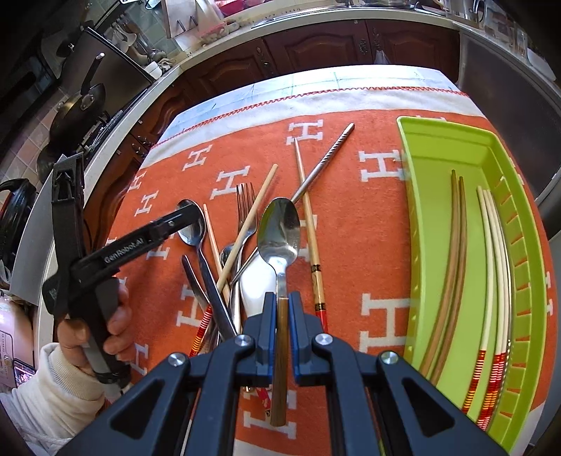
(1) Find the distance between point (268, 395) and the camera. Report lengths in cm.
Solution: Roughly 12.9 cm.
(2) Taking the steel spoon at (279, 230) as the closer one, how much farther is the fork at (245, 203), in cm?
Solution: Roughly 7.7 cm.
(3) How far are the fork at (245, 203) and the green tray at (416, 196) from each other, in cm?
Solution: Roughly 16.5 cm.
